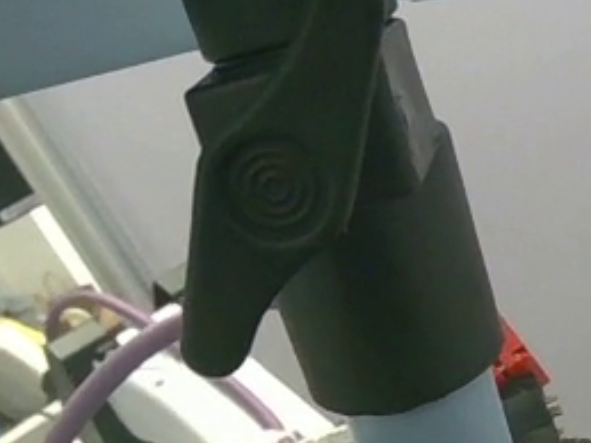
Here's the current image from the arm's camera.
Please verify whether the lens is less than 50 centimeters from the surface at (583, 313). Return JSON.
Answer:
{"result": false}
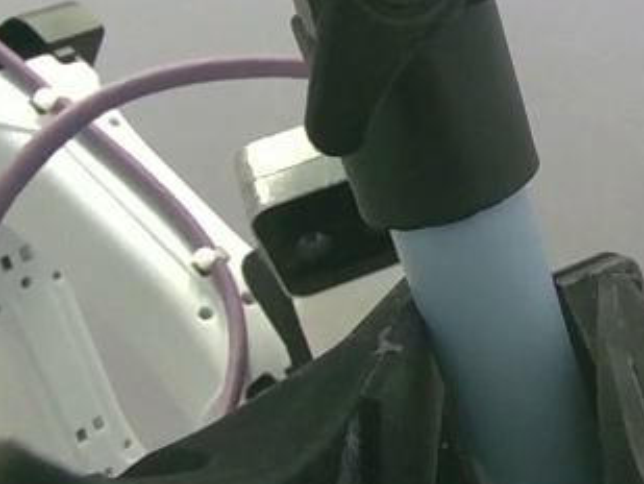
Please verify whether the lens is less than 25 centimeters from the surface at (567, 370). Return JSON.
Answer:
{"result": true}
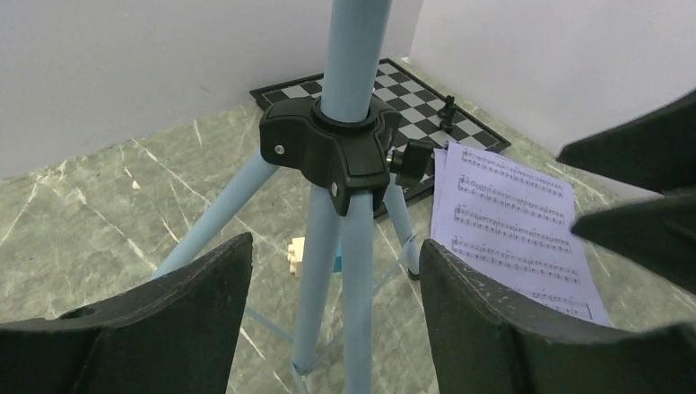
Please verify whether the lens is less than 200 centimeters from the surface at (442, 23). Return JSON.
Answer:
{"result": true}
